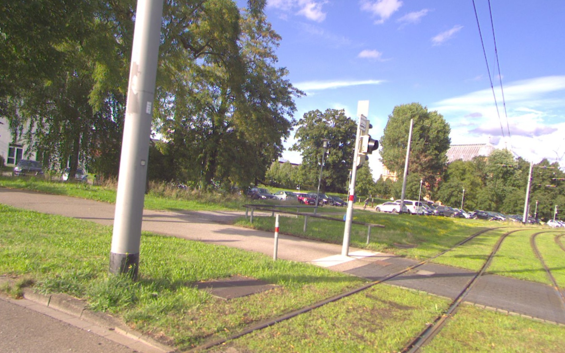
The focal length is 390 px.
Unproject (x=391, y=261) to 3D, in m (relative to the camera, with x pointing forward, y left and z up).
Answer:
(10.00, -2.85, -2.13)

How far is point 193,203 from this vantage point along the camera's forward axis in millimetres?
18490

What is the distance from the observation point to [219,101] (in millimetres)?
25114

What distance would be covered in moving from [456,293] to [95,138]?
919 inches

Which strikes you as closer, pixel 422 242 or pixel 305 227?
pixel 305 227

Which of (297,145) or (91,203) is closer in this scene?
(91,203)

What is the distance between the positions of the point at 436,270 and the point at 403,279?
2138 mm

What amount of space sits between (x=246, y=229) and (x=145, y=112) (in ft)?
27.2

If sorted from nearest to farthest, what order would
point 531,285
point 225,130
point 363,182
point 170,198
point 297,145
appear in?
1. point 531,285
2. point 170,198
3. point 225,130
4. point 363,182
5. point 297,145

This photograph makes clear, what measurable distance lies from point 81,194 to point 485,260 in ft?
50.0

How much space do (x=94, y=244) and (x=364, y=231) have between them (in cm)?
1036

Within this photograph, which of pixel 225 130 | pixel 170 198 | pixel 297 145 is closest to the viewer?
pixel 170 198

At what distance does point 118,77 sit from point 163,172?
54.2 feet

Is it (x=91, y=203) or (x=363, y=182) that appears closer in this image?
(x=91, y=203)

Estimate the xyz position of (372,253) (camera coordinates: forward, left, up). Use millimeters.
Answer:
(10832, -2539, -2084)

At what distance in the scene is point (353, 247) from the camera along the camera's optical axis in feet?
38.4

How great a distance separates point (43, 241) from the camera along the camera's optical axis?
6.89m

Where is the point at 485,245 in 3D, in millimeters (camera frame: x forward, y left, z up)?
(17926, -9543, -3108)

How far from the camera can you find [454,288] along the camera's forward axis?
24.7 feet

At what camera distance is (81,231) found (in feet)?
28.2

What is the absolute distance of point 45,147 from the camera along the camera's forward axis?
2431cm

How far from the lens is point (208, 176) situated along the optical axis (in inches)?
1067

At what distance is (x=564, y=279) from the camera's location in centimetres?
1023
